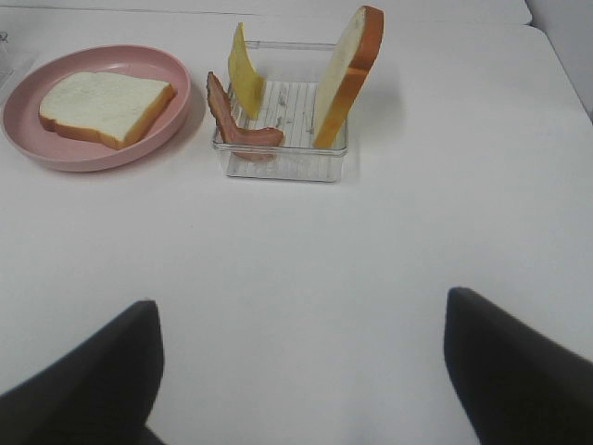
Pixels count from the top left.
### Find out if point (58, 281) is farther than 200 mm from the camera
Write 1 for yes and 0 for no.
1

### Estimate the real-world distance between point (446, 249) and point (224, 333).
Approx. 210 mm.

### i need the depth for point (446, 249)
Approx. 423 mm.

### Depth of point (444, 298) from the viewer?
Approx. 391 mm.

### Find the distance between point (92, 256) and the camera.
Approx. 422 mm.

